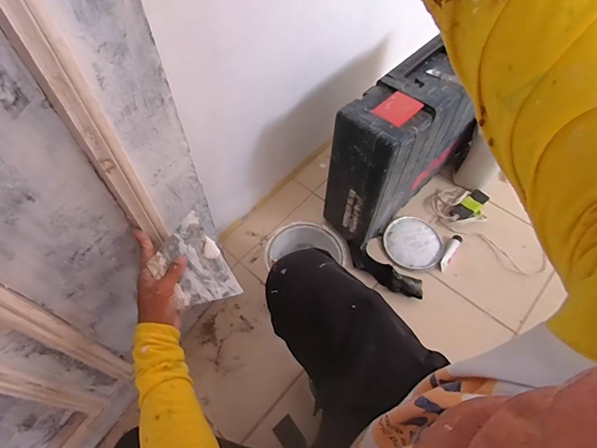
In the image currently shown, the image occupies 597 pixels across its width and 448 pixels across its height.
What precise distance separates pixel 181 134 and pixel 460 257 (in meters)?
0.82

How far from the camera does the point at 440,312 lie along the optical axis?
3.124 feet

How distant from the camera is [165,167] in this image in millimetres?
529

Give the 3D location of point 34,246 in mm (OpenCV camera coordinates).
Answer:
(-314, 27, 418)

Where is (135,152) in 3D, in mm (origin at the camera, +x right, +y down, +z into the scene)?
(-210, -92, 462)

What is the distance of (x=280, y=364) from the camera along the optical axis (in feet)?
2.83

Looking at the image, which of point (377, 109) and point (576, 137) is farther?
point (377, 109)

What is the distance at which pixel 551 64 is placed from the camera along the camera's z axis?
0.655 feet

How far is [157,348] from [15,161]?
27.7 cm

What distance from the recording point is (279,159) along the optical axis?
104.9 centimetres

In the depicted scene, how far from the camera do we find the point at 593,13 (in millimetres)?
199

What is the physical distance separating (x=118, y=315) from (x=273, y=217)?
55.5 centimetres

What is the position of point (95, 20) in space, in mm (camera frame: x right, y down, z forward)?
(-194, -195, 340)

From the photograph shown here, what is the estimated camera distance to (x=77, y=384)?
0.59 metres

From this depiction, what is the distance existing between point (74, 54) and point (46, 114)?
0.242 feet

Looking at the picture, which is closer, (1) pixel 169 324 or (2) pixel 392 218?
(1) pixel 169 324

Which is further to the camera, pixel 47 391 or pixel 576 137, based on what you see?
pixel 47 391

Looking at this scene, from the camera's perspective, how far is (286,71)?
87.6 cm

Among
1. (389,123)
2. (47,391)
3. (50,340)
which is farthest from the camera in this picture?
(389,123)

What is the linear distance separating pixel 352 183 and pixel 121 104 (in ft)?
1.76

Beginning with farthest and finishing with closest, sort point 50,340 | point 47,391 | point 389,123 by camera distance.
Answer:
point 389,123 → point 47,391 → point 50,340

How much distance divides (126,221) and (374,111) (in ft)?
1.63

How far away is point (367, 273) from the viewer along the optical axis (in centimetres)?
98.2
